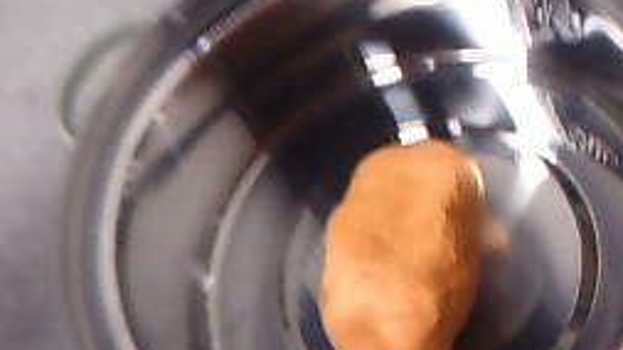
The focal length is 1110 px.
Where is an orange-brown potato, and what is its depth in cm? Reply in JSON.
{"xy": [400, 274], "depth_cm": 38.6}
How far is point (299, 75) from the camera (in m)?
0.46
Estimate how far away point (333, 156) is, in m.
0.48
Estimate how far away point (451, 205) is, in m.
0.40
